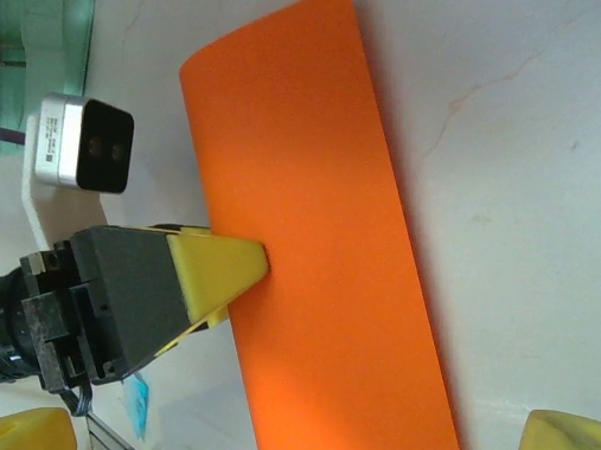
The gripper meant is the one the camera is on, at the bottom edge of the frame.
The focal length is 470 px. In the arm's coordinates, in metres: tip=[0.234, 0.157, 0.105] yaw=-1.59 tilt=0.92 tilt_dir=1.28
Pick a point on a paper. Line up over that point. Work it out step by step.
Paper: at (318, 277)
Spot straight below the gripper: (528, 324)
Error right in the image ≈ -0.074 m
Error up in the image ≈ 0.005 m
Image right, in the arm's axes = (cos(yaw), sin(yaw)) = (cos(-1.59), sin(-1.59)) = (-0.019, -1.000)
Image up, in the arm's axes = (-sin(yaw), cos(yaw)) = (1.000, -0.019)
Move = error right * image right + error up * image up = -0.074 * (-0.019, -1.000) + 0.005 * (1.000, -0.019) = (0.006, 0.074) m
Goal = tip + move = (0.234, 0.157) + (0.006, 0.074) = (0.240, 0.231) m
Length of the move = sqrt(0.006^2 + 0.074^2) = 0.074 m
Already lined up (within 0.02 m)? 0.074 >= 0.02, so no
